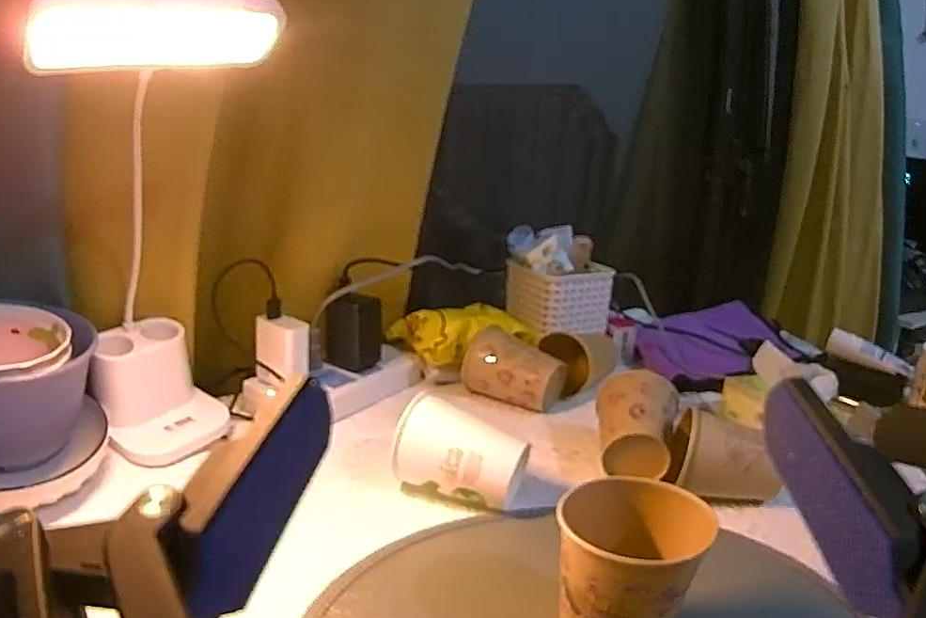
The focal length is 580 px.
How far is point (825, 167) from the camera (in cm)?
117.6
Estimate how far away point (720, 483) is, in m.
0.373
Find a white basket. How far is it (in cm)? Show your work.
Pixel: (548, 301)
Edge pixels: (507, 297), (611, 301)
Size in pixels = √((611 − 507)² + (301 − 297)²) = 104 px
Real size ≈ 12.1 cm
Depth = focal length × real size / size in pixels = 580 × 12.1 / 104 = 67.5 cm
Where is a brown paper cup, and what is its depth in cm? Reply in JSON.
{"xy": [637, 539], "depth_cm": 26.6}
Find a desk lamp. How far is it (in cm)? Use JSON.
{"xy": [162, 419], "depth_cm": 35.4}
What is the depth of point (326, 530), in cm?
30.7
